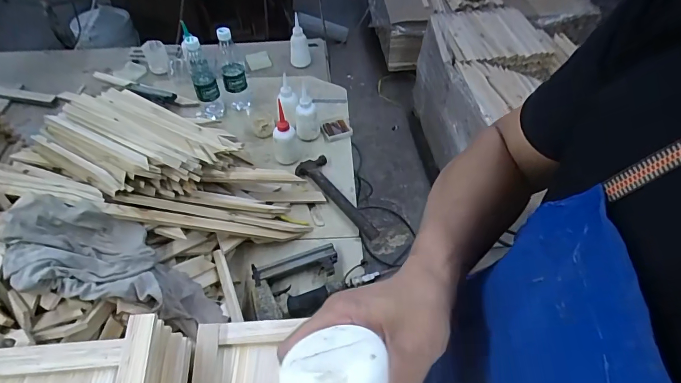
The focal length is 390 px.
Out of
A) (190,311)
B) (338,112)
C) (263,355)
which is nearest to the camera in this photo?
(263,355)

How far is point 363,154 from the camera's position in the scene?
2058 mm

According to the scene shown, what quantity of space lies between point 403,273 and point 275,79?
0.99 metres

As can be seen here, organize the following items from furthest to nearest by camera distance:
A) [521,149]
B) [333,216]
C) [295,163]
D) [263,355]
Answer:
[295,163]
[333,216]
[263,355]
[521,149]

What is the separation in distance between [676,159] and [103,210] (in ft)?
2.48

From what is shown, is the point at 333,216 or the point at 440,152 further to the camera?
the point at 440,152

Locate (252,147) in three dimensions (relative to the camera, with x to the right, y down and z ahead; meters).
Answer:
(-0.230, -0.114, 1.008)

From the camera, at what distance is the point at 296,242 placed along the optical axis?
82.0 cm

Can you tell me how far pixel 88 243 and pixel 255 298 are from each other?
1.012ft

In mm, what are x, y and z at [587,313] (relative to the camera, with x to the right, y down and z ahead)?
(132, 65, 207)

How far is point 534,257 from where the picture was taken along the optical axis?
266 millimetres

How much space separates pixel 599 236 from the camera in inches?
8.53

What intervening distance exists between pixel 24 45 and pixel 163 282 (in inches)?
58.61

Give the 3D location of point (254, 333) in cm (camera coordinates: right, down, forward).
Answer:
(-11.1, 18.3, 49.3)

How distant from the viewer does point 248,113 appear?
3.658 feet

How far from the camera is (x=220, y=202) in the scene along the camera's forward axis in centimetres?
80.4

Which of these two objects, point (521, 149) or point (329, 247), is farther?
point (329, 247)

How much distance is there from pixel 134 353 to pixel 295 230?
1.486 feet

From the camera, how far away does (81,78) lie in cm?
128.0

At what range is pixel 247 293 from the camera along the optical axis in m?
0.74

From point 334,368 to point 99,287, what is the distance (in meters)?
0.57

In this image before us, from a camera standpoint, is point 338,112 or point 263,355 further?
point 338,112

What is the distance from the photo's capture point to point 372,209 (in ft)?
5.56
